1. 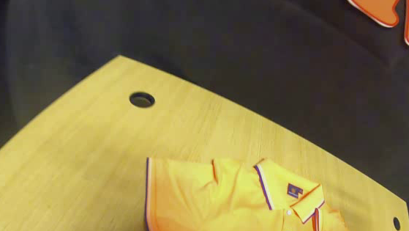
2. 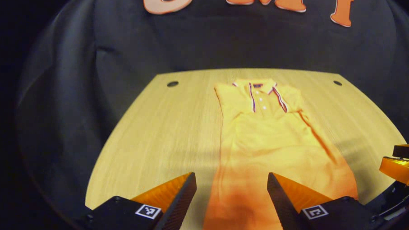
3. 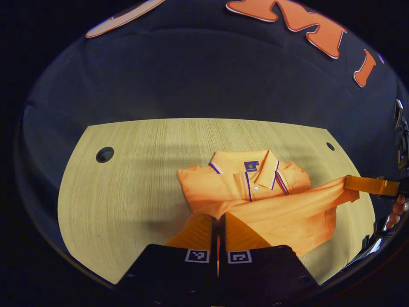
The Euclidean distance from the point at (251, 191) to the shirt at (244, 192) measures 17 millimetres.
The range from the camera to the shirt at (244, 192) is 256 millimetres.
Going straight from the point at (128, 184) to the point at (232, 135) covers 307 millimetres.
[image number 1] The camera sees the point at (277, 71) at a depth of 500 millimetres.
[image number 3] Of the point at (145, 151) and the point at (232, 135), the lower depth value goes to the point at (145, 151).
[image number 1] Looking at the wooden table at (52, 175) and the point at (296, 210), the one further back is the point at (296, 210).
